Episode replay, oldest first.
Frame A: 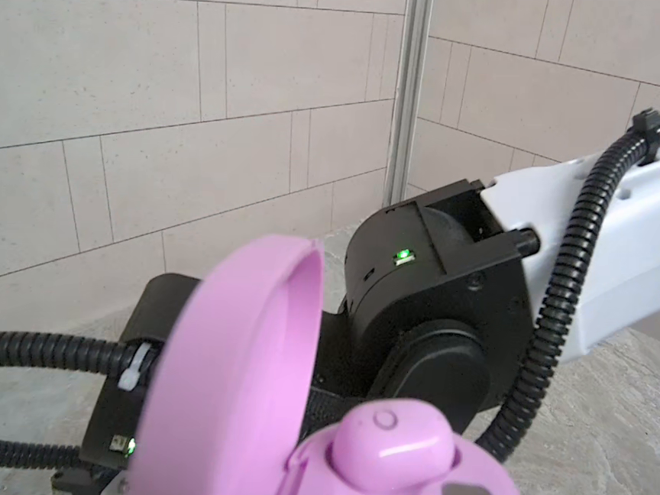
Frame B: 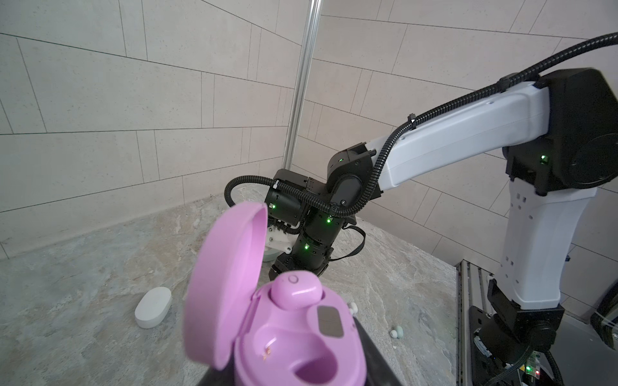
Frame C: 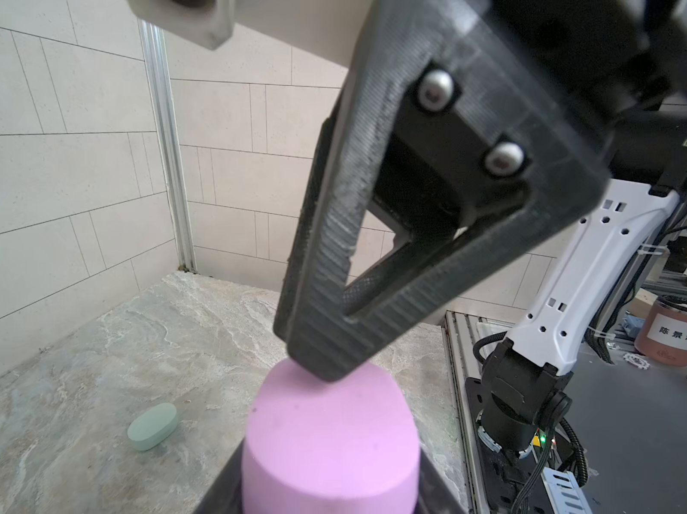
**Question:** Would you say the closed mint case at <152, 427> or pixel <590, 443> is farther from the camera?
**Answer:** pixel <590, 443>

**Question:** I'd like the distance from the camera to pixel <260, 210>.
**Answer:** 28.8 in

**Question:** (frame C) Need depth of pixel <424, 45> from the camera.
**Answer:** 2.4 in

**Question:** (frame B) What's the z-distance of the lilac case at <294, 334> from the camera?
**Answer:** 2.8 in

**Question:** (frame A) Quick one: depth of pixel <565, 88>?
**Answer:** 28.3 in

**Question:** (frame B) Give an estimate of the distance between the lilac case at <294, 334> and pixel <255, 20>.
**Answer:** 29.1 in

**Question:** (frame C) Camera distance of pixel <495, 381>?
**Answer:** 14.9 in

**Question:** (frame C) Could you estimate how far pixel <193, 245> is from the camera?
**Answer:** 32.4 in

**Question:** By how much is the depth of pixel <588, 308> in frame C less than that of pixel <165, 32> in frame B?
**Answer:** 5.0 in

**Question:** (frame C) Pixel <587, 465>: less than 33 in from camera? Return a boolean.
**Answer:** true

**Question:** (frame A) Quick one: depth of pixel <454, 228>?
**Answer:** 7.5 in

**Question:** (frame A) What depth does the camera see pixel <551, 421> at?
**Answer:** 20.3 in

